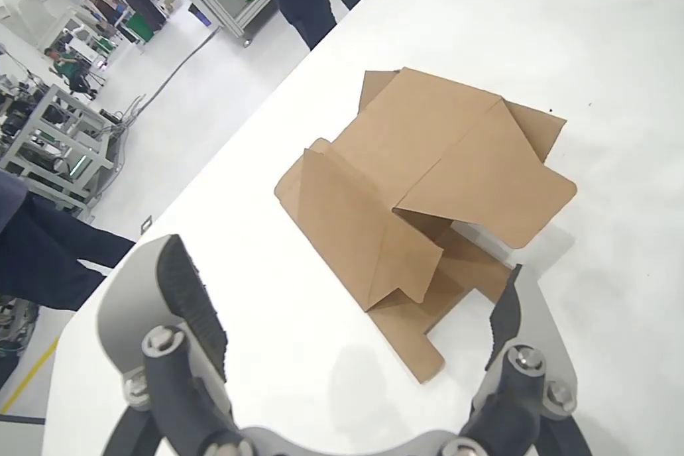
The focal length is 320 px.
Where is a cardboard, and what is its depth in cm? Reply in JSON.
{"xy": [431, 152], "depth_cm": 16.7}
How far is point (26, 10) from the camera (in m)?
4.62
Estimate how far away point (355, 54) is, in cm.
36.5
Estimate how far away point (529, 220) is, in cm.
13.5
